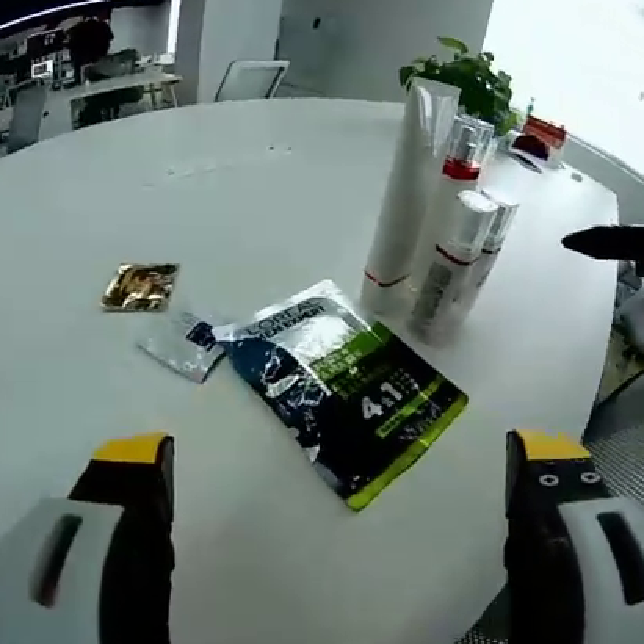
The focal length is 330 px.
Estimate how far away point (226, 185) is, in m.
0.431
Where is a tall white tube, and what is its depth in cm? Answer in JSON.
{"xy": [431, 107], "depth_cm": 17.9}
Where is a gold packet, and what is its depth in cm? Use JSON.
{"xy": [141, 287], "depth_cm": 25.9}
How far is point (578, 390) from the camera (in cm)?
24.3
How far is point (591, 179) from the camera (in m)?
1.321
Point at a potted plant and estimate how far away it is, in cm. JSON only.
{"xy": [486, 93], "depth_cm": 76.6}
